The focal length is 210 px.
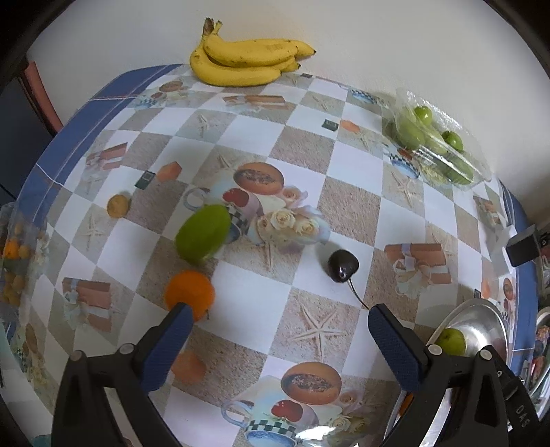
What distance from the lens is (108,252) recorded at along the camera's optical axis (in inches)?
6.80

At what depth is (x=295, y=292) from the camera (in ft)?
0.581

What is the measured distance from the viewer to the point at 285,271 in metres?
0.183

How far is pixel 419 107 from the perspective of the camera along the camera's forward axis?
247 mm

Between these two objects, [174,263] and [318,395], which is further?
[174,263]

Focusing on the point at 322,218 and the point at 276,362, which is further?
the point at 322,218

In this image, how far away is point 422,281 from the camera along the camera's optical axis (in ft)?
0.614

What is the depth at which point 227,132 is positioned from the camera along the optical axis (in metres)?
0.234

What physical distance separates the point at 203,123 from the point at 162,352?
27.3 cm

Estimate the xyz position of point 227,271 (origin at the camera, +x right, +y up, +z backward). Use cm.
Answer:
(-4.5, -2.6, -17.9)

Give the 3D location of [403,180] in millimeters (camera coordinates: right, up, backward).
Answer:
(160, 80, -230)

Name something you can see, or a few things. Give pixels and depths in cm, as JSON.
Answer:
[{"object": "small yellow fruit", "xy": [118, 205], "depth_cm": 17.1}, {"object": "stem", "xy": [356, 293], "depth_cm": 17.8}, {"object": "green mango", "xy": [203, 233], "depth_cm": 15.6}, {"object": "orange", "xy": [190, 294], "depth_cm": 13.6}]

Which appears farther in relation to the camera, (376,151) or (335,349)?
(376,151)

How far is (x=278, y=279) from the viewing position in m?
0.180

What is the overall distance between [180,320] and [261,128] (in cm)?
23.7

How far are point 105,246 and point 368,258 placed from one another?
0.278 m

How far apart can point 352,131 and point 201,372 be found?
33.1cm

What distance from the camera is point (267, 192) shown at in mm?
208
